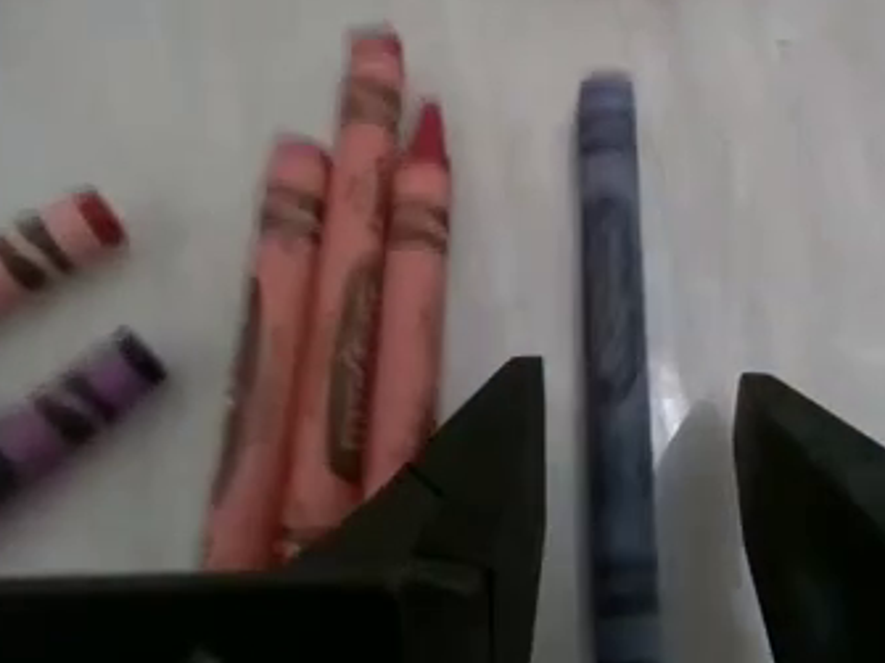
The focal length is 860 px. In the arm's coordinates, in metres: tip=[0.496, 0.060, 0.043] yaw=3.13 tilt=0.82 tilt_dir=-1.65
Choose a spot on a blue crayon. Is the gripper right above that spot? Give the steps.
Blue crayon: at (608, 368)
Where the gripper would land: (636, 423)
Gap right in the image ≈ -0.004 m
Gap up in the image ≈ 0.007 m
Image right, in the arm's axes = (cos(yaw), sin(yaw)) = (cos(3.13), sin(3.13)) = (-1.000, 0.012)
Image up, in the arm's axes = (-sin(yaw), cos(yaw)) = (-0.012, -1.000)
Move = gap right * image right + gap up * image up = -0.004 * (-1.000, 0.012) + 0.007 * (-0.012, -1.000) = (0.004, -0.007) m
New position = tip + move = (0.496, 0.060) + (0.004, -0.007) = (0.500, 0.053) m
Length of the move = sqrt(0.004^2 + (-0.007)^2) = 0.008 m
Lined up (within 0.02 m)? 0.008 < 0.02, so yes
